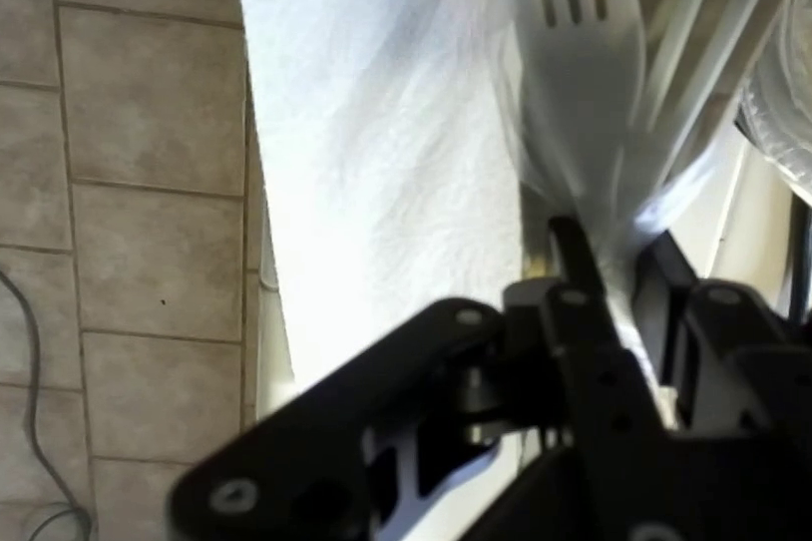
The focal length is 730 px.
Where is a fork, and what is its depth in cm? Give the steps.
Location: (579, 30)
Endpoints: (519, 46), (642, 35)
Size in the image = sqrt((642 - 519)^2 + (46 - 35)^2) = 123 px
Real size: about 3.0 cm
Depth = focal length * real size / size in the image = 730 * 3.0 / 123 = 17.8 cm
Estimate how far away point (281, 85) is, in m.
0.29
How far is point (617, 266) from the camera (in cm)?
15.9
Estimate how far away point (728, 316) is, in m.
0.12
